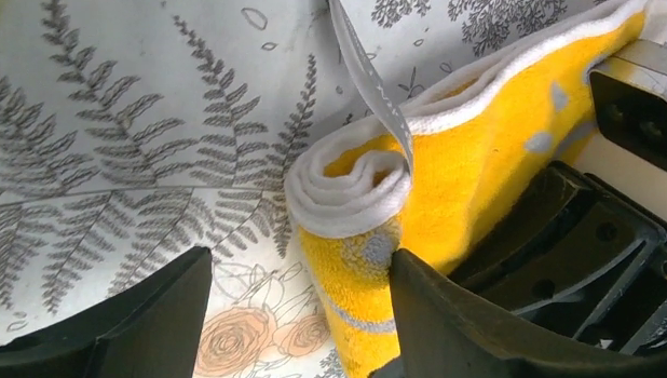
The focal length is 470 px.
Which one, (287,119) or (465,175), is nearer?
(287,119)

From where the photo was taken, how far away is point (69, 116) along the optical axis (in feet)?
0.38

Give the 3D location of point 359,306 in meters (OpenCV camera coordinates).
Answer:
(0.009, 0.041, 0.162)

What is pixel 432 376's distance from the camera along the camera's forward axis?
0.332 ft

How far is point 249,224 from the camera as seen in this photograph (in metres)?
0.16

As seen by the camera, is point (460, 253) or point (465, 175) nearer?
point (465, 175)

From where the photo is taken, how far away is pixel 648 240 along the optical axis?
0.18 meters

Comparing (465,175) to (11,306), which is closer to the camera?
(11,306)

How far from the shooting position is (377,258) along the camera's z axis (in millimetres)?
149

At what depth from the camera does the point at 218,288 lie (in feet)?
0.56

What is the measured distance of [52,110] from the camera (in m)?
0.11

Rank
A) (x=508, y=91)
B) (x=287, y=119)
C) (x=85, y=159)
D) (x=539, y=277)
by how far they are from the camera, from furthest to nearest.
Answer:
(x=539, y=277) > (x=508, y=91) > (x=287, y=119) > (x=85, y=159)

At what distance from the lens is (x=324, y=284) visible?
161mm

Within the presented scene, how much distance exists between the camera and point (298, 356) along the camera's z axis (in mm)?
220

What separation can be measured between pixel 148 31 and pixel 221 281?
0.09 metres

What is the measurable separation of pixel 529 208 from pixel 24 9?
0.20 metres

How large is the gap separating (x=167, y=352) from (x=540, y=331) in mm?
77

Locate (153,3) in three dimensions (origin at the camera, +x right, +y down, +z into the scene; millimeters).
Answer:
(-45, -46, 113)

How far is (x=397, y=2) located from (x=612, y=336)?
16.5 centimetres

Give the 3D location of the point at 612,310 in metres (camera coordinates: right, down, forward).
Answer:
(0.120, 0.052, 0.205)

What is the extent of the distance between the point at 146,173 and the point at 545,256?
161mm

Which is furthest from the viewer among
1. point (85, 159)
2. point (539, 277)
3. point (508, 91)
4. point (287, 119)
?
point (539, 277)

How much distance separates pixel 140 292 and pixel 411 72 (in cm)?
11.9
